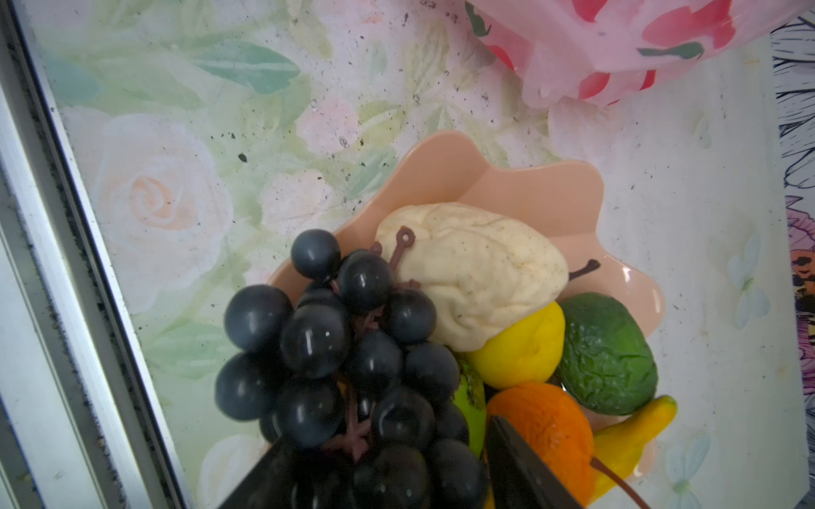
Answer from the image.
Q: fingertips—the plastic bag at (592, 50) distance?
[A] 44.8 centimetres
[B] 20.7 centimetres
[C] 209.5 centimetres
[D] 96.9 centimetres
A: B
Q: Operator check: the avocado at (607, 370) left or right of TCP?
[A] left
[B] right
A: B
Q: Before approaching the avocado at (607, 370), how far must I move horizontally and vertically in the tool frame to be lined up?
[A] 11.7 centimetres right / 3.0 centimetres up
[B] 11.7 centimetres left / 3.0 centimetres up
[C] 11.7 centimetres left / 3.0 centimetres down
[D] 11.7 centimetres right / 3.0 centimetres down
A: D
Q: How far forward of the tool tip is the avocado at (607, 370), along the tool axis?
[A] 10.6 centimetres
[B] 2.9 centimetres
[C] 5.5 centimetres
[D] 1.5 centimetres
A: C
